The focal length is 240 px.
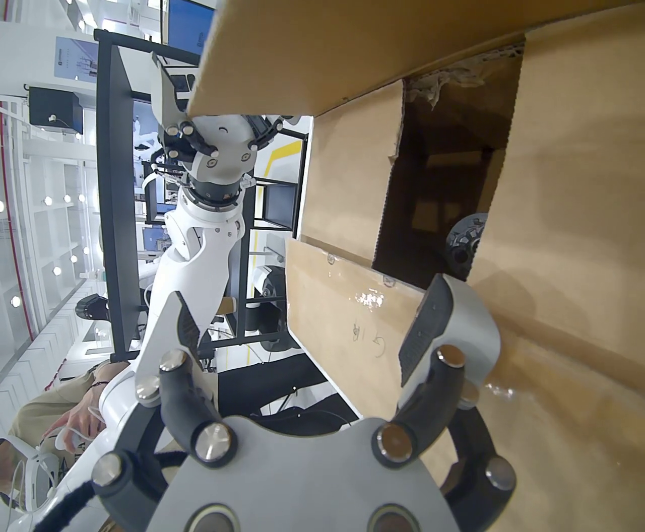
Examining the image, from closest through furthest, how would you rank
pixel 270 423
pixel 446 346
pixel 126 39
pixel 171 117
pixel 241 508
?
pixel 241 508, pixel 446 346, pixel 171 117, pixel 126 39, pixel 270 423

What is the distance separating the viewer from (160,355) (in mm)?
82

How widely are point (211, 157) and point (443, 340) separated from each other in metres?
0.24

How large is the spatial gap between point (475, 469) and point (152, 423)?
9.2cm

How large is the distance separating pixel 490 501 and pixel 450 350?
0.121ft

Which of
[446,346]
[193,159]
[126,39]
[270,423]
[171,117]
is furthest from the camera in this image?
[270,423]

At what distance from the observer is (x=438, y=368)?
0.233ft

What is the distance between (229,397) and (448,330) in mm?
1013

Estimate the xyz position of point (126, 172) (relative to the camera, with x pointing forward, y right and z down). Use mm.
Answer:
(654, -530, -251)

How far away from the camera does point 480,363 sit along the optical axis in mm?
80

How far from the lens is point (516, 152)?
10.8 centimetres

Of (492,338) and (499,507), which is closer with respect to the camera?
(499,507)

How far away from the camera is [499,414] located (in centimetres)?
10.2

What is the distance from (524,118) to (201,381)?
172 millimetres

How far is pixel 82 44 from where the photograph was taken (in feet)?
7.12

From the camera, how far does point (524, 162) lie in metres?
0.10

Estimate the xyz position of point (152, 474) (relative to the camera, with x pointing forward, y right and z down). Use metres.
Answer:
(0.061, -0.043, 0.056)

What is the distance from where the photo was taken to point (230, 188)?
27.6 centimetres

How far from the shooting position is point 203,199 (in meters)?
0.28

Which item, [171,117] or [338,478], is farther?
[171,117]

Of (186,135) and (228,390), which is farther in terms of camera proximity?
(228,390)

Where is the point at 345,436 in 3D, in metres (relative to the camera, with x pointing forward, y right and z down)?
(0.055, 0.007, 0.040)

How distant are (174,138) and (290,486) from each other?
0.24 metres
